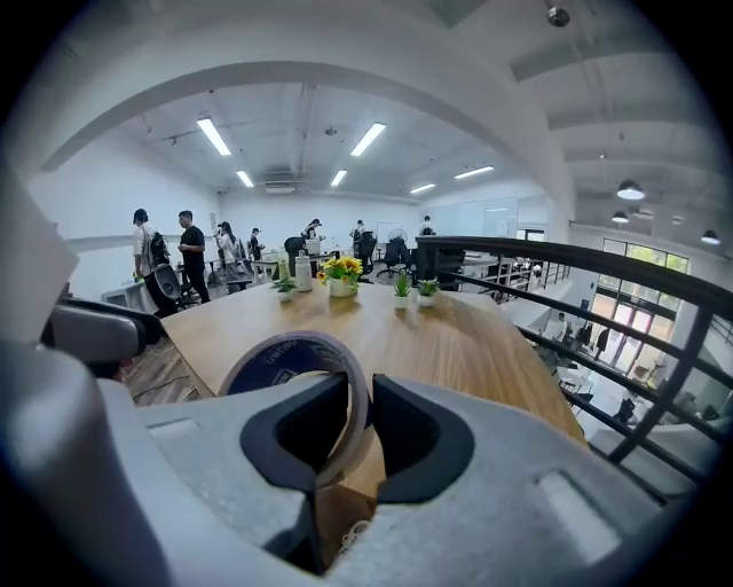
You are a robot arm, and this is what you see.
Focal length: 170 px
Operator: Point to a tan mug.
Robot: not in the image
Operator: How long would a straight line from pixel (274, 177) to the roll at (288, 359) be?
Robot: 6.4 meters
